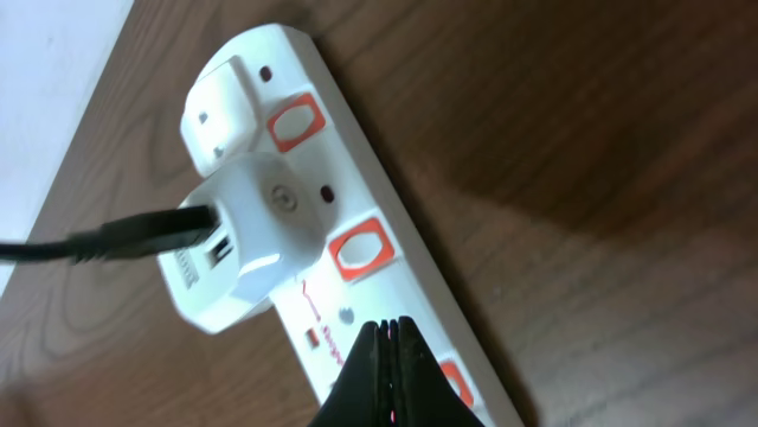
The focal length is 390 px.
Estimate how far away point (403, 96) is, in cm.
14.4
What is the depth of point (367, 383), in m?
0.067
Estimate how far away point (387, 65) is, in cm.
14.6
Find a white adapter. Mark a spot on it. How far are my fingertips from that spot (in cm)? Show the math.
Where the fingertips would meet: pixel (374, 353), depth ≈ 9.5 cm
White adapter: pixel (314, 249), depth ≈ 12.5 cm
Forward = object depth - fingertip depth = 12.5 - 9.5 = 3.0 cm
Right of the fingertips ≈ -2.0 cm
Down from the fingertips ≈ -2.3 cm
Distance = √(forward² + right² + down²) = √(3.0² + (-2.0)² + (-2.3)²) = 4.3 cm
